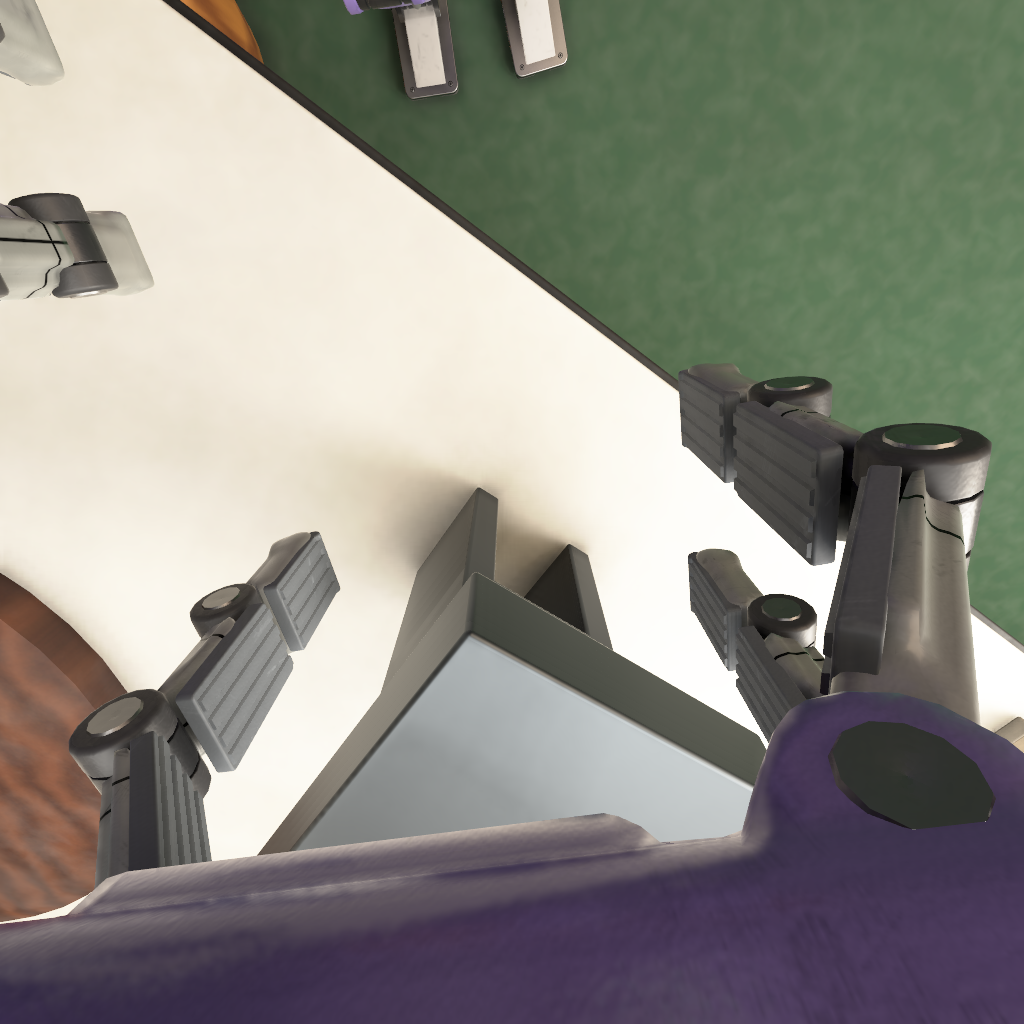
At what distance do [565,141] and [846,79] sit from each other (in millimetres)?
533

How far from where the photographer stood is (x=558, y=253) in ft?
3.710

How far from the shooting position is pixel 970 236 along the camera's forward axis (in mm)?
1120

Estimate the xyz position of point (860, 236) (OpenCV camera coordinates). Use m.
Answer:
(0.727, -0.575, 1.119)

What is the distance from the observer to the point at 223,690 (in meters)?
0.105

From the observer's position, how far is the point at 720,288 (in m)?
1.161

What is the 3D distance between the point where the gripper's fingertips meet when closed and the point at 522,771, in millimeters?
74

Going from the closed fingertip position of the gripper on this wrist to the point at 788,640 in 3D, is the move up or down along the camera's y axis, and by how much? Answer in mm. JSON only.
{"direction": "down", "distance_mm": 19}

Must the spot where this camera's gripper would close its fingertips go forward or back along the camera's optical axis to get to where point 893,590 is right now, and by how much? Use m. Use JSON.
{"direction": "back", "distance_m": 0.099}

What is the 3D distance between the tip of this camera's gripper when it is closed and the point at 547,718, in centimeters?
5.3

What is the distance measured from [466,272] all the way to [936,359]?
1.378 meters

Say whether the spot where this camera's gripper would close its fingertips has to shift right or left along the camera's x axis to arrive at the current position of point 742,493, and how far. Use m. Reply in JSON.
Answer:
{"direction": "right", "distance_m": 0.049}

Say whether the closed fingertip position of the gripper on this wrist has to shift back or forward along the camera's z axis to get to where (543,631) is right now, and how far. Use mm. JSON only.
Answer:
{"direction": "forward", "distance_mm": 21}

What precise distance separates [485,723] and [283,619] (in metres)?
0.065

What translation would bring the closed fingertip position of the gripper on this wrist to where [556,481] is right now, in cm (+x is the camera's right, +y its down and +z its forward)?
(3.2, -3.0, 20.3)

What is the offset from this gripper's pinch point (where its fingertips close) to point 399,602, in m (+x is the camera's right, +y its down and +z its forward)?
(-0.079, 0.056, 0.242)

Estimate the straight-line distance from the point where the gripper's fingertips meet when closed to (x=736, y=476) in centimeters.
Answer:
6.2

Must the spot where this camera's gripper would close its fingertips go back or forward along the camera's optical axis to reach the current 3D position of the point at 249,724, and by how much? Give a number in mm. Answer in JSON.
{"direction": "back", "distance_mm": 37}

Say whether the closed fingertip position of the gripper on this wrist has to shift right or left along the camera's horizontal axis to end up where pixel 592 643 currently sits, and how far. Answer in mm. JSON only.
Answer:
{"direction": "right", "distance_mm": 30}

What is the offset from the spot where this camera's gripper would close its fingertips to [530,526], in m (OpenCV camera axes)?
(0.015, 0.000, 0.216)
